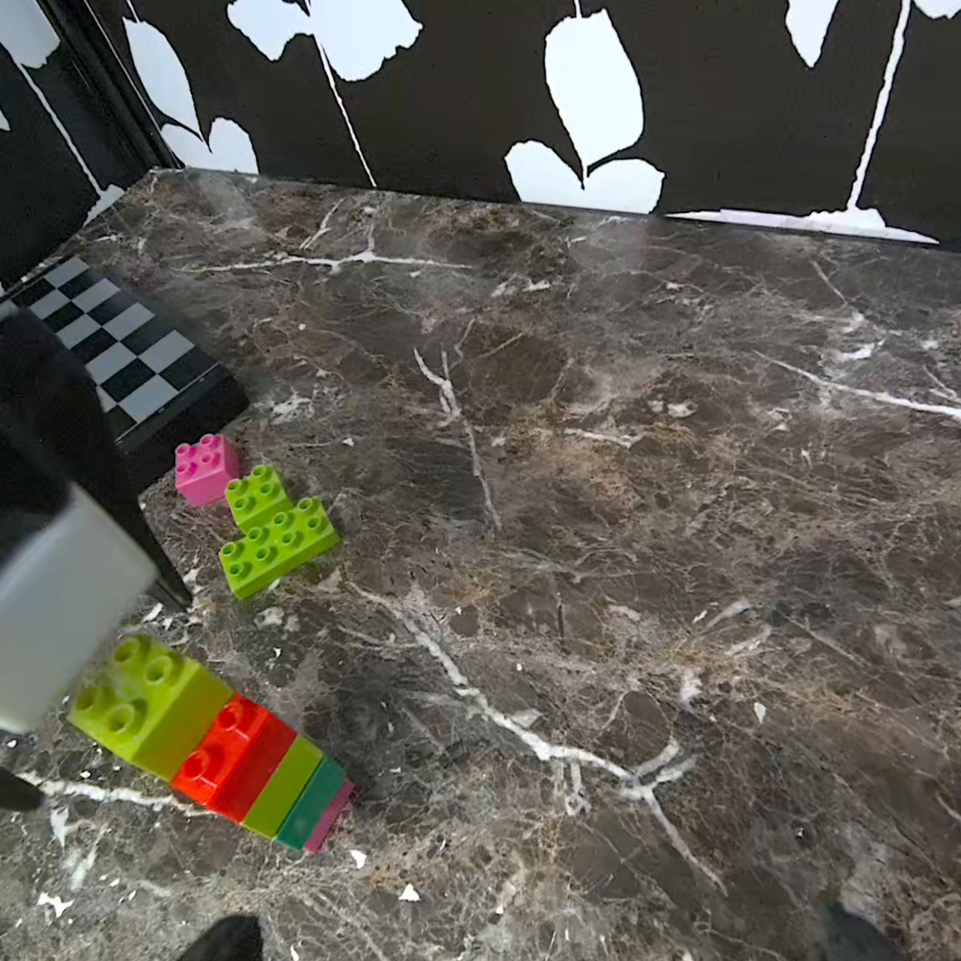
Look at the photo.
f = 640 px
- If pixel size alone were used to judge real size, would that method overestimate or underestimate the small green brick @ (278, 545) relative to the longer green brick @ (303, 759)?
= underestimate
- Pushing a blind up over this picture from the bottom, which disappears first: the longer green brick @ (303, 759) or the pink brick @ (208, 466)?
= the longer green brick
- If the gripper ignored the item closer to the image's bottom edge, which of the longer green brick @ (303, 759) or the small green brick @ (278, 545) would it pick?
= the small green brick
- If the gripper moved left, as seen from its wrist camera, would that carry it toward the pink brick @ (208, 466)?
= yes
